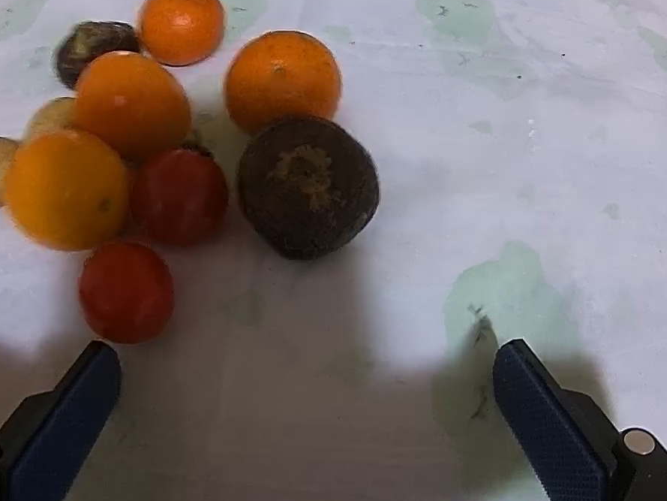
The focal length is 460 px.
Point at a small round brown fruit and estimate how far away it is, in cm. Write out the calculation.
Location: (304, 180)
Edges: (256, 136), (356, 235)
Apparent span = √((356 - 256)² + (235 - 136)²) = 141 px
Real span ≈ 3.9 cm
Depth = focal length · real span / apparent span = 460 · 3.9 / 141 = 12.7 cm
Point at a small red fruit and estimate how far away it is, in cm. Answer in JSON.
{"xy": [125, 285], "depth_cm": 10.9}
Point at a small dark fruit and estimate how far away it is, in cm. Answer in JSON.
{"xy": [88, 41], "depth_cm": 17.4}
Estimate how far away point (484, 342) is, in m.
0.12
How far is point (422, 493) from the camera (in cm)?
9.5
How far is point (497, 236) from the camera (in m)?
0.14
